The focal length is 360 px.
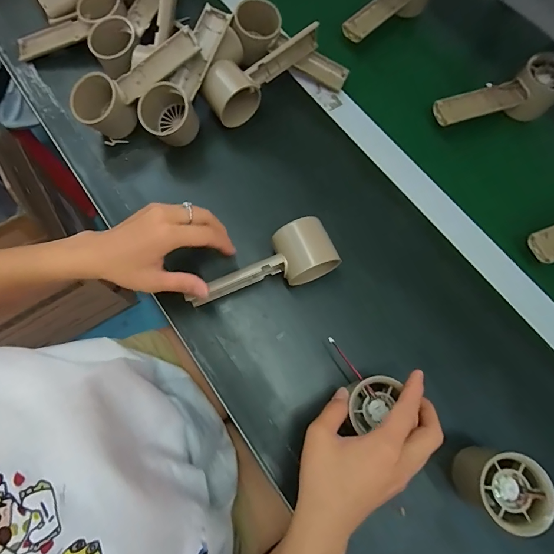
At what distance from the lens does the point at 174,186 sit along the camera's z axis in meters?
0.426

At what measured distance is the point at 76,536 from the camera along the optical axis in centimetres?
17.5

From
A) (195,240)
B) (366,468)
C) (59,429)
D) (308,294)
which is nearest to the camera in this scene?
(59,429)

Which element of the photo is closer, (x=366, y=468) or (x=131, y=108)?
(x=366, y=468)

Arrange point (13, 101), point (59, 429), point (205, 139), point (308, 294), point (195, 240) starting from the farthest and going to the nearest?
point (13, 101) > point (205, 139) > point (308, 294) > point (195, 240) > point (59, 429)

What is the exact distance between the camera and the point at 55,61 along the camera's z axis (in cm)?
45.7

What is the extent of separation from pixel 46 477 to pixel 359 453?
21.0cm

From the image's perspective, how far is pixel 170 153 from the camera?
43.1 cm

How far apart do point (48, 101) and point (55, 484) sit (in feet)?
1.527

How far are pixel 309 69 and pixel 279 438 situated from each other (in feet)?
1.433

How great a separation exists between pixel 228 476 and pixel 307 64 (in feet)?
1.723

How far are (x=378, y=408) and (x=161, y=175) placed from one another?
345 millimetres

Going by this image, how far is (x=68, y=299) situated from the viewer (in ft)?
2.660

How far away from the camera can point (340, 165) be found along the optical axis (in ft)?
1.453

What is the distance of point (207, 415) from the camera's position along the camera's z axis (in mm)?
484

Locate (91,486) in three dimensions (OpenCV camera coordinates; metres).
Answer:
(-0.102, 0.113, 0.192)

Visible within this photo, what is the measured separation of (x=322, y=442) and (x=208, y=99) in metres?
0.376

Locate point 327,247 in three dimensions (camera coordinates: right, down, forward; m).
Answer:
(0.047, -0.029, 0.356)

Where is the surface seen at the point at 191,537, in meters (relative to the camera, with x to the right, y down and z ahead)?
(-0.060, 0.177, 0.249)

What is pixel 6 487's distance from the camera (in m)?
0.160

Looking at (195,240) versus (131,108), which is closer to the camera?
(195,240)

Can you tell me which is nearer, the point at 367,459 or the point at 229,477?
the point at 367,459

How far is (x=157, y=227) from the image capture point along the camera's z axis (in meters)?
0.299
